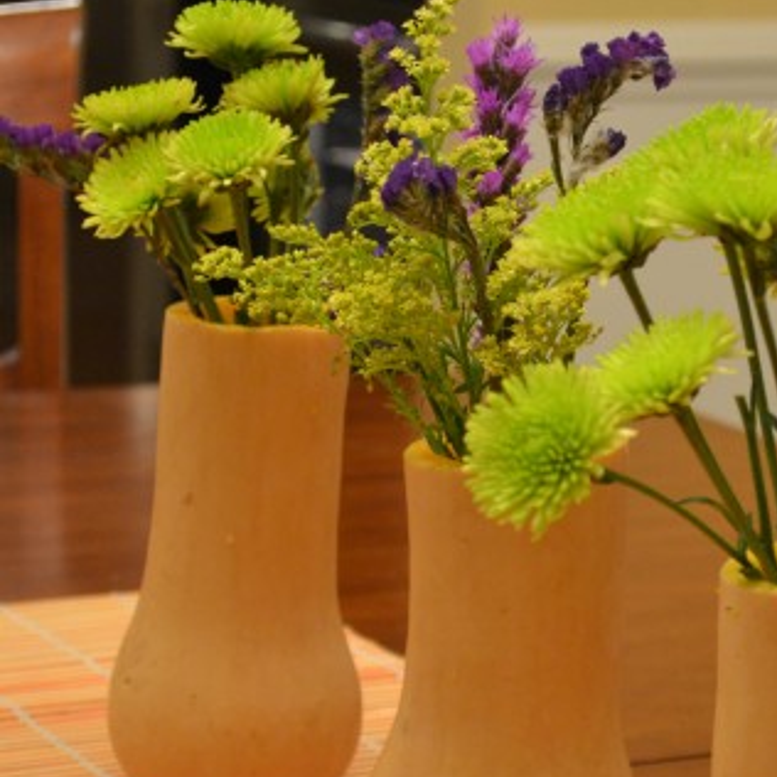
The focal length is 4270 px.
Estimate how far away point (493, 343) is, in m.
1.494
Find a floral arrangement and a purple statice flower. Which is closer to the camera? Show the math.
Floral arrangement: at (763, 279), depth ≈ 130.0 cm
Purple statice flower: at (502, 99), depth ≈ 152.0 cm
Compare the depths: 130.0 < 152.0
Closer to the camera: floral arrangement
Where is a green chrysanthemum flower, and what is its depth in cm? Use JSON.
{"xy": [733, 175], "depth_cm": 128.2}
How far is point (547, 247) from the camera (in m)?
1.308
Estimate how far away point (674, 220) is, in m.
1.275
